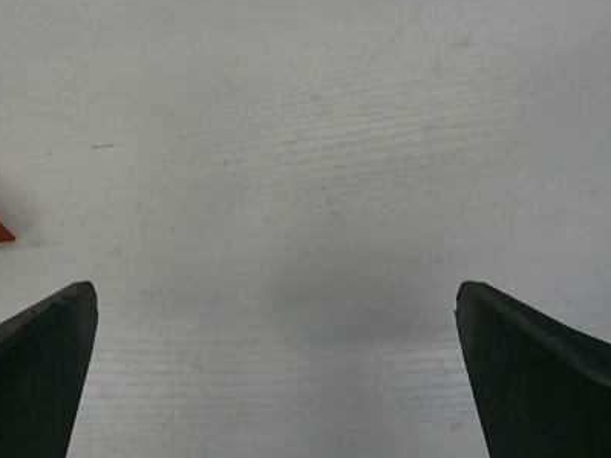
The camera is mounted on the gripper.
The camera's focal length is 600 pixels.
### If you measured from the camera, would the surface at <516, 431> or the surface at <383, 109> be closer?
The surface at <516, 431>.

### How far does the camera sit from the surface at <32, 279>? A rough figure will do.
~241 mm.

### Please tell me the depth of the surface at <493, 146> as seen from the camera. A rough figure will do.
~231 mm.

### how far away is the surface at <152, 452> from the camera in this shot
A rough figure will do.
~242 mm.

### Can you tell how far the surface at <227, 437> is from the camera? A rough figure will do.
~240 mm.

### Find the distance between the surface at <585, 5> and the camera. A rough figure will do.
~227 mm.

